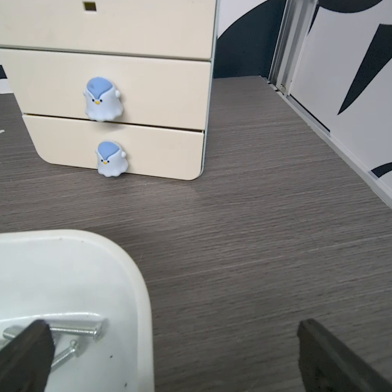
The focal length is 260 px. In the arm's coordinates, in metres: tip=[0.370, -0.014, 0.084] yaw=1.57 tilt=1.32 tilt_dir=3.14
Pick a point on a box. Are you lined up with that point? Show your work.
Box: at (104, 73)
Where the gripper would land, going straight down: (178, 387)
Gap right in the image ≈ -0.064 m
Gap up in the image ≈ 0.166 m
Image right, in the arm's axes = (cos(yaw), sin(yaw)) = (cos(1.57), sin(1.57)) = (0.001, 1.000)
Image up, in the arm's axes = (-sin(yaw), cos(yaw)) = (-1.000, 0.001)
Move = gap right × image right + gap up × image up = -0.064 × (0.001, 1.000) + 0.166 × (-1.000, 0.001) = (-0.166, -0.064) m
Target = tip + move = (0.370, -0.014) + (-0.166, -0.064) = (0.204, -0.078) m
Length of the move = √((-0.166)² + (-0.064)²) = 0.178 m
Lined up (within 0.02 m)? 0.178 ≥ 0.02, so no
